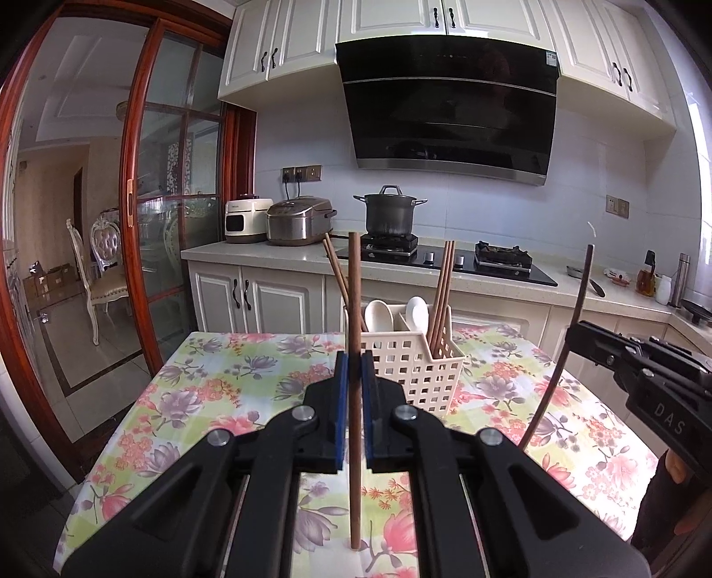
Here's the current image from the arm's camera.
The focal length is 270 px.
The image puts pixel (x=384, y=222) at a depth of 1021 millimeters.
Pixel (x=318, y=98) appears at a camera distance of 1267 millimeters.
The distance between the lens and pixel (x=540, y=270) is 889 millimeters.
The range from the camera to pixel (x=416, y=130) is 1023 millimeters.
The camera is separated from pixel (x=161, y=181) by 1081 millimeters.
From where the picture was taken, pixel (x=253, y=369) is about 458 millimeters away.
